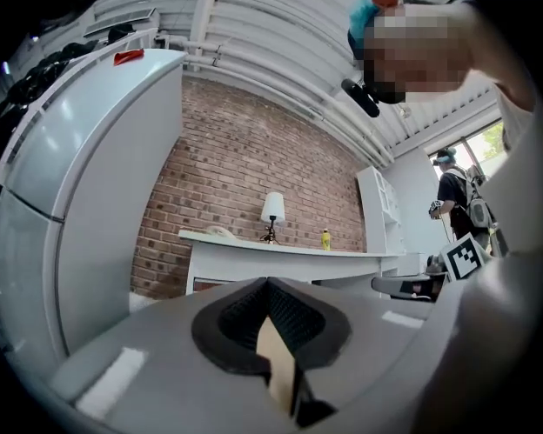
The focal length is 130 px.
the spot at column 343, row 101 or the spot at column 268, row 162 farther away: spot at column 343, row 101
depth at the spot at column 191, row 166 (inches): 31.6
the spot at column 173, row 241 or the yellow bottle located at column 324, row 241 farther away: yellow bottle located at column 324, row 241
the spot at column 359, row 197 to the yellow bottle located at column 324, row 241 straight line (inches): 49.6
the lamp located at column 273, row 209 camera depth (inches): 31.6
